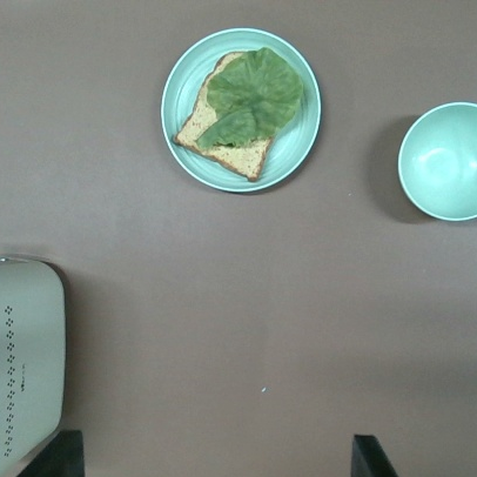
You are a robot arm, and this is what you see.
Measure the width of the light blue plate seen at (x=294, y=141) from the image. A rough figure will do. Say it as you would aloud.
Answer:
eight inches
Estimate how far from the lens the light blue plate seen at (x=294, y=141) is. A rough figure will do. Say it as you would aloud.
Answer:
twenty-three inches
